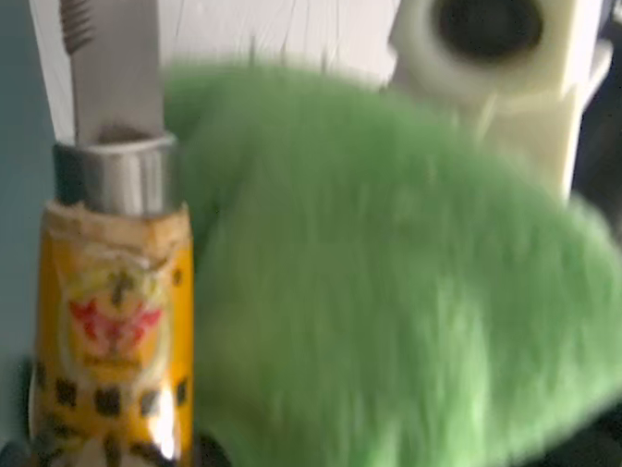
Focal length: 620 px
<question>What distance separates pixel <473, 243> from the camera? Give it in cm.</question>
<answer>Approximately 9.9cm</answer>
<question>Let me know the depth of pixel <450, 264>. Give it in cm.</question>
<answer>Approximately 9.8cm</answer>
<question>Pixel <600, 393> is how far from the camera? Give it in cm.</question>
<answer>Approximately 10.4cm</answer>
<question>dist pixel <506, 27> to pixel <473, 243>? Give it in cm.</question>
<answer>Approximately 5.8cm</answer>
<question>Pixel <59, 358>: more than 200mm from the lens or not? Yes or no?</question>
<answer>No</answer>
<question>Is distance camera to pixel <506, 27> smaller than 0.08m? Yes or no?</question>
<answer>No</answer>
